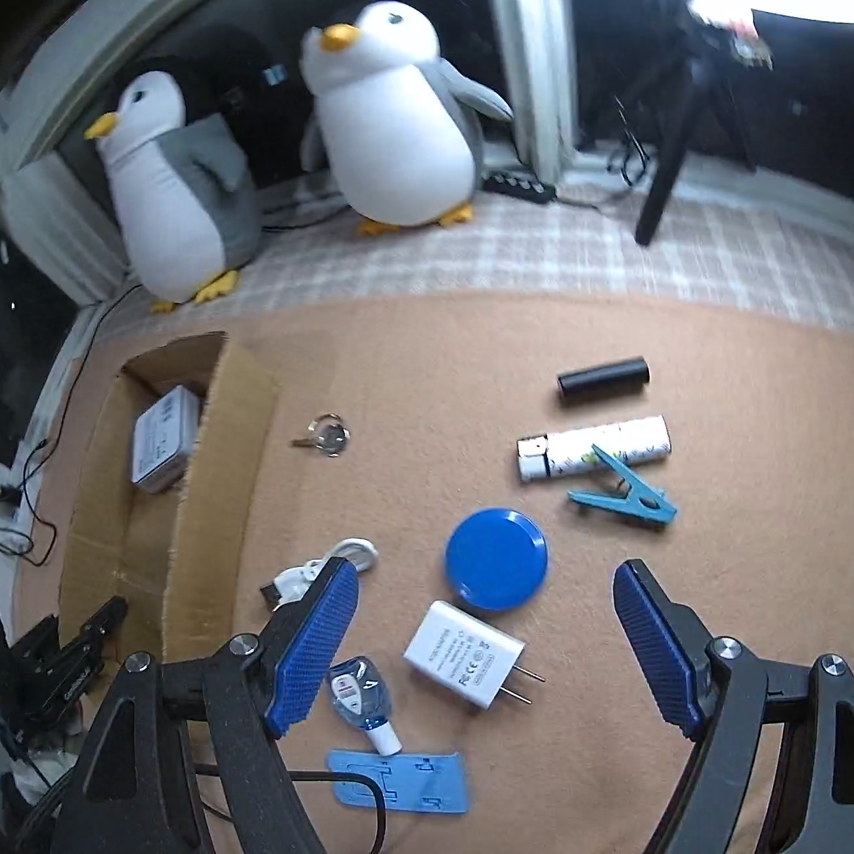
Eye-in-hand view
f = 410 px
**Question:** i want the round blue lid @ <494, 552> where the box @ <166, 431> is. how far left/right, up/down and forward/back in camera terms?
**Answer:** 241 mm to the left, then 64 mm up, then 44 mm forward

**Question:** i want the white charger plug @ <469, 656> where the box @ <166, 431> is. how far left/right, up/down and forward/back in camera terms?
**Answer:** 229 mm to the left, then 107 mm up, then 68 mm forward

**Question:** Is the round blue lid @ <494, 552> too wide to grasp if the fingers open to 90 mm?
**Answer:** no

